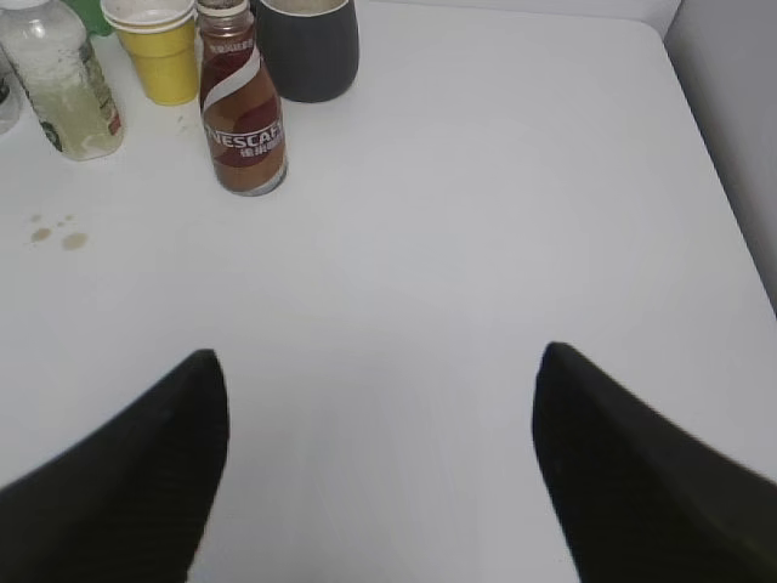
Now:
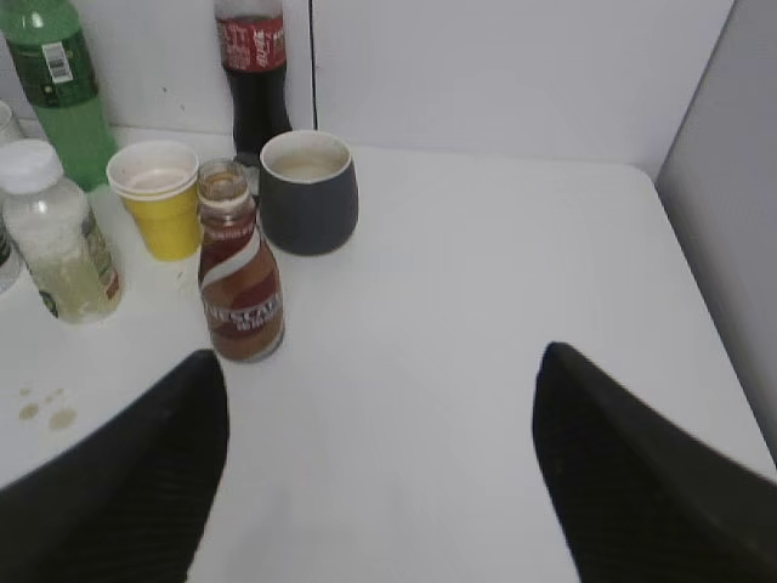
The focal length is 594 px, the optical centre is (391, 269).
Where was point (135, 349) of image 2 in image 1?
[140, 184]
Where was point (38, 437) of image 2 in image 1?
[51, 258]
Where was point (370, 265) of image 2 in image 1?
[371, 113]
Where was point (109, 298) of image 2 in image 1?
[112, 134]
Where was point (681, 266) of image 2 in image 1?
[683, 117]
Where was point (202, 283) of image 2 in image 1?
[203, 107]
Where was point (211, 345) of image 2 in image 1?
[216, 179]
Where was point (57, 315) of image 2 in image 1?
[61, 149]
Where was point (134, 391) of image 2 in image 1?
[141, 220]
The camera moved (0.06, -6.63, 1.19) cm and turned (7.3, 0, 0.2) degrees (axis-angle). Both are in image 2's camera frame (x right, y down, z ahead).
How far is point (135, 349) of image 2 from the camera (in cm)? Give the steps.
Match in image 1: (140, 184)
Lens distortion: small
Without the rotation = (140, 184) rotated by (-7.3, 0, -0.2) degrees = (142, 261)
Disparity in y = 261 - 349 = -88 px
Pixels from centre = 261 - 269 = -8 px
Depth = (focal length × move down - pixels from centre × move ahead) / disparity = (594 × (-6.63) - (-8) × 1.19) / (-88) = (-3938.22 - (-9.52)) / (-88) = -3928.7 / (-88) = 44.6 cm
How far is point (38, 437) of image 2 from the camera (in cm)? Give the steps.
Match in image 1: (51, 258)
Lens distortion: small
Without the rotation = (51, 258) rotated by (-7.3, 0, -0.2) degrees = (49, 335)
Disparity in y = 335 - 437 = -102 px
Pixels from centre = 335 - 269 = 66 px
Depth = (focal length × move down - pixels from centre × move ahead) / disparity = (594 × (-6.63) - 66 × 1.19) / (-102) = (-3938.22 - 78.54) / (-102) = -4016.76 / (-102) = 39.4 cm
